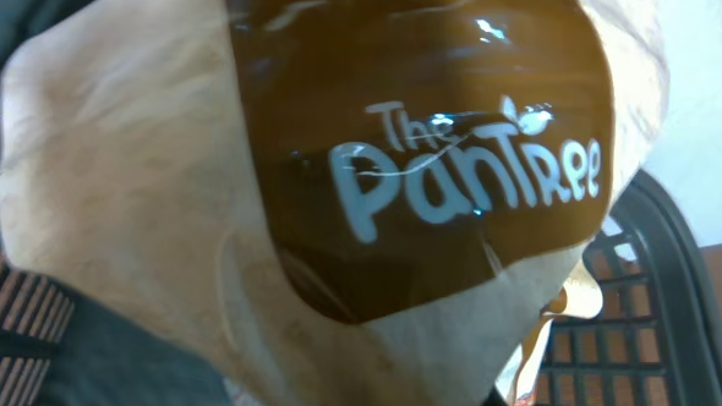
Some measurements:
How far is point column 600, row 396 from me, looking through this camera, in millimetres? Around 308 millimetres.
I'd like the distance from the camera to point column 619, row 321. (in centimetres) Maybe 31.8 centimetres.
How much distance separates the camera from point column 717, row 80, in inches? 15.4 inches or so.
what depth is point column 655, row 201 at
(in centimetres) Depth: 31.1 centimetres.
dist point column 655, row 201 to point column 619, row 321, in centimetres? Around 10.1 centimetres, point to point.
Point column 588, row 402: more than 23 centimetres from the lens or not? yep
